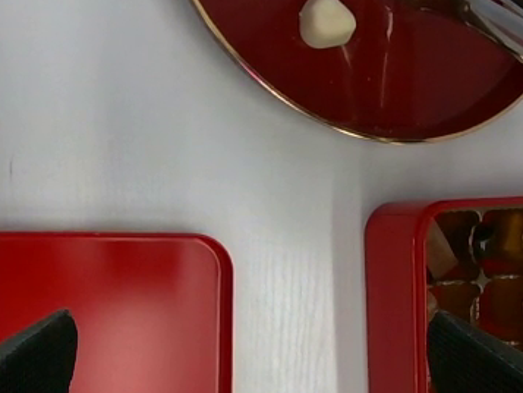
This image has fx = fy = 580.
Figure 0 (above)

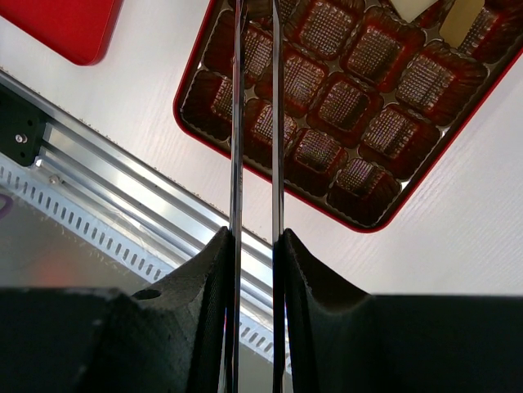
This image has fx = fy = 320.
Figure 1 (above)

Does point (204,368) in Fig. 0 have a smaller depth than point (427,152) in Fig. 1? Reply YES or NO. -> NO
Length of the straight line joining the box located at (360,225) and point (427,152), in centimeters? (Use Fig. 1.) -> 6.9 cm
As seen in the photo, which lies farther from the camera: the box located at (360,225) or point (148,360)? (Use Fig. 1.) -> The box located at (360,225)
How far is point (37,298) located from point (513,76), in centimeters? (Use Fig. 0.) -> 33.1 cm
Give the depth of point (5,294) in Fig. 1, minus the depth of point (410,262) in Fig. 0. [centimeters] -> -28.7 cm
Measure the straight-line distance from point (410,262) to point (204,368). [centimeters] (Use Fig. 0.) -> 13.3 cm
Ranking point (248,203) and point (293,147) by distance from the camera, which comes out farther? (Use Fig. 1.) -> Point (248,203)
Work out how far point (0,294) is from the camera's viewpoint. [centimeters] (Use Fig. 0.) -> 28.8 cm
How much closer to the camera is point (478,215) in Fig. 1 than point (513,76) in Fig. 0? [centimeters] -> 12.8 cm
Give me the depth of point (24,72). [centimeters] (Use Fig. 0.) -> 29.8 cm
